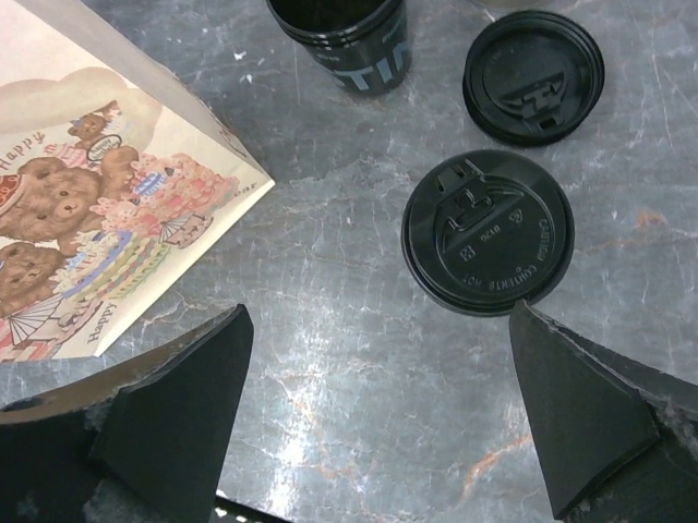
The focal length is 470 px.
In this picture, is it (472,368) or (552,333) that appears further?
(472,368)

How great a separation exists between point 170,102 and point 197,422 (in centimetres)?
21.7

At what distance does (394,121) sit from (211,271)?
190 mm

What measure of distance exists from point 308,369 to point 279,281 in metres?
0.072

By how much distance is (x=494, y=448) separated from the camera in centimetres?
31.2

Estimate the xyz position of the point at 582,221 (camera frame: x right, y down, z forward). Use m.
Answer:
(0.164, -0.028, 0.318)

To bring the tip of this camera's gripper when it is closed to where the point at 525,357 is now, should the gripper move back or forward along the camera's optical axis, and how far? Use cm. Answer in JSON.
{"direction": "back", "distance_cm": 1.9}

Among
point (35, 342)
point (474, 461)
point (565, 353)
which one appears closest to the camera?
point (565, 353)

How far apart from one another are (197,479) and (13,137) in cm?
18.9

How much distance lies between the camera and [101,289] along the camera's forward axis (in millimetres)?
348

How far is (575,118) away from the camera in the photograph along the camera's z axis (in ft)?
1.003

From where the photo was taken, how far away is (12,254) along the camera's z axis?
0.887 feet

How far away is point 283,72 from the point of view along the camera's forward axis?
0.403 meters

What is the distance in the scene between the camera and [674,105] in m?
0.313

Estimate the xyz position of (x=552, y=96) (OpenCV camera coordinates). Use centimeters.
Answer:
(14.1, -11.4, 31.5)

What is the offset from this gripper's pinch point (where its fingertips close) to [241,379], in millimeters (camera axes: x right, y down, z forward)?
(-42, 18, -7)

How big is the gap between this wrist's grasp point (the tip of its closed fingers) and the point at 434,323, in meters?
0.196

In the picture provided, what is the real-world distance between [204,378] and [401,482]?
257 mm

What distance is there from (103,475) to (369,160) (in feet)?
1.048

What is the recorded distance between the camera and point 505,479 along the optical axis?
30.7 centimetres

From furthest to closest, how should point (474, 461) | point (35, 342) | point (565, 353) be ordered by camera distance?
1. point (35, 342)
2. point (474, 461)
3. point (565, 353)

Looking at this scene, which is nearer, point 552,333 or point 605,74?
point 552,333

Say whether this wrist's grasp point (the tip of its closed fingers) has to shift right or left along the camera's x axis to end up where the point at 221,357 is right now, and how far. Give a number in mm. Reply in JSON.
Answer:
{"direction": "left", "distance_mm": 43}

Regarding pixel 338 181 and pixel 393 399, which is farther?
pixel 338 181

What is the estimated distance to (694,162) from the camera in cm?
30.4

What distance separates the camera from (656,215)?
305 mm

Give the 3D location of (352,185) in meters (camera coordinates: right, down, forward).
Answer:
(0.004, -0.059, 0.370)
